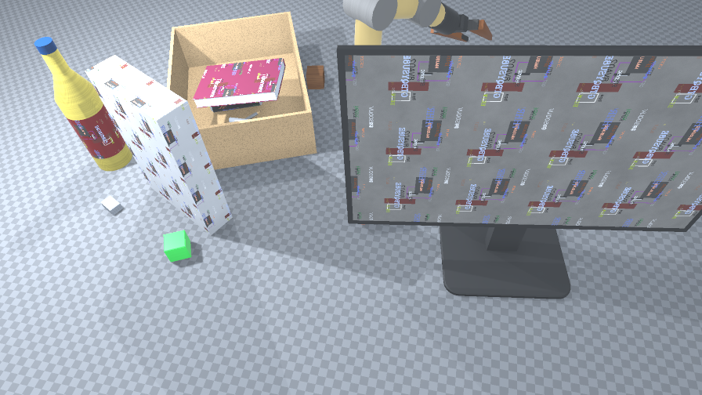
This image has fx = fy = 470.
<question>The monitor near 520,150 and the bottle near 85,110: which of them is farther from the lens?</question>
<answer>The bottle</answer>
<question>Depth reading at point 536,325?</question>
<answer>78.9 cm</answer>
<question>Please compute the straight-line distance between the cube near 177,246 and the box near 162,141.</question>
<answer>22.1 cm</answer>
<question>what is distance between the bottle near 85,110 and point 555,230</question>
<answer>93.9 cm</answer>
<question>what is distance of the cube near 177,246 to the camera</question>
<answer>86.6 cm</answer>
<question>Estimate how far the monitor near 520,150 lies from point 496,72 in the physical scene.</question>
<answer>14.3 cm</answer>
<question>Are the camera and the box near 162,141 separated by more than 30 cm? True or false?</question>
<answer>True</answer>
